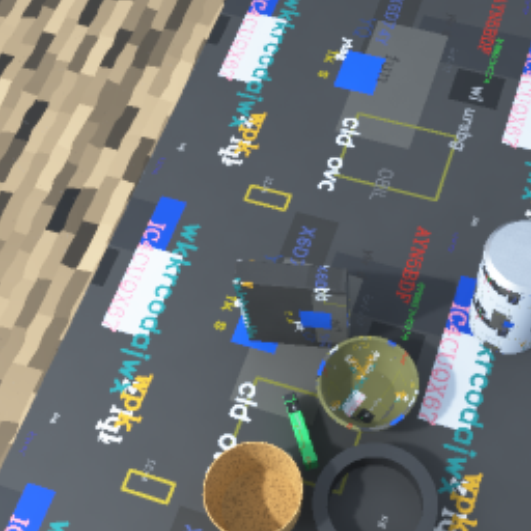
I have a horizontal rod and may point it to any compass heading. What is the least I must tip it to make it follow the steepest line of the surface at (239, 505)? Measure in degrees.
0
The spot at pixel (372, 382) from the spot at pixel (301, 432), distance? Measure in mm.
77
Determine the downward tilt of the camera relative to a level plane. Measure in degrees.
60
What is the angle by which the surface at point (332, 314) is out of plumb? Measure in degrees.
0
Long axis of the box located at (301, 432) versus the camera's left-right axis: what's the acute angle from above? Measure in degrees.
74
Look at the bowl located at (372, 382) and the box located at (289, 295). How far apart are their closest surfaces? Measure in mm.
7
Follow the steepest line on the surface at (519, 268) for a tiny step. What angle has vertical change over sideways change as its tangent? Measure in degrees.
0
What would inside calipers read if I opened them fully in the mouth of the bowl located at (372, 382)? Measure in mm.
78
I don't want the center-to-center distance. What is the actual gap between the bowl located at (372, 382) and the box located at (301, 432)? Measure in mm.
21
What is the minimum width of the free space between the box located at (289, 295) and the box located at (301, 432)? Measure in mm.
51
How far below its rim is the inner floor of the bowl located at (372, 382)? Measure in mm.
32
